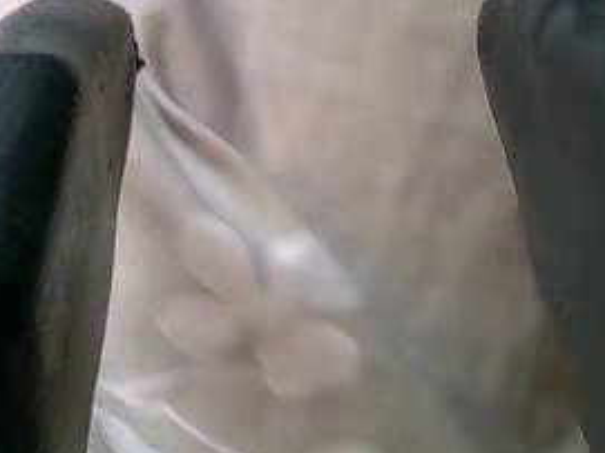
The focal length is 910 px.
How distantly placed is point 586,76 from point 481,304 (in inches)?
4.59

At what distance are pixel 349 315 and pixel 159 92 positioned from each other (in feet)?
0.21

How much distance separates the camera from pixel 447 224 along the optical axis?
18.7 cm

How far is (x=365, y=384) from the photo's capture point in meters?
0.18

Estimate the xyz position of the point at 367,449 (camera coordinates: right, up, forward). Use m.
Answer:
(0.012, -0.041, 0.172)

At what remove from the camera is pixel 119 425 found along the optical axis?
0.575ft

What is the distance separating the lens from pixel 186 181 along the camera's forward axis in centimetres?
18.8

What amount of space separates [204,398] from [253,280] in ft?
0.08

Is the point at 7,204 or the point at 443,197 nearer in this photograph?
the point at 7,204

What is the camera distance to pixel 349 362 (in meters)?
0.18

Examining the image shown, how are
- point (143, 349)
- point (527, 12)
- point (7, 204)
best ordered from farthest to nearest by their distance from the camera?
1. point (143, 349)
2. point (527, 12)
3. point (7, 204)

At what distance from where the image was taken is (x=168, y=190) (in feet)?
0.61

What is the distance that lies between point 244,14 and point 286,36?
0.45 inches

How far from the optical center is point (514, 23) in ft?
0.30

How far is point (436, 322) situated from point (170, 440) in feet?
0.18

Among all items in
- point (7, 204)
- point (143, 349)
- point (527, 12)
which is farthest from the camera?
point (143, 349)

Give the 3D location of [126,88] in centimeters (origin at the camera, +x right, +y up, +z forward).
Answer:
(-2.0, 1.6, 10.3)

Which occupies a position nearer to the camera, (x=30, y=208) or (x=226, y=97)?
(x=30, y=208)

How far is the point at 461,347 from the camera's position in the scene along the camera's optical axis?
18.1cm

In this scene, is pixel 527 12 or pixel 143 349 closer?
pixel 527 12

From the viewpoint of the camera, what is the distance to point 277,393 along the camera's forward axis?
0.17m

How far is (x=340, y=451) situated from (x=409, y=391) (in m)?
0.02

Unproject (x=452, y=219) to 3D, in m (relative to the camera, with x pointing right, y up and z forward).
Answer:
(0.031, 0.002, 0.187)
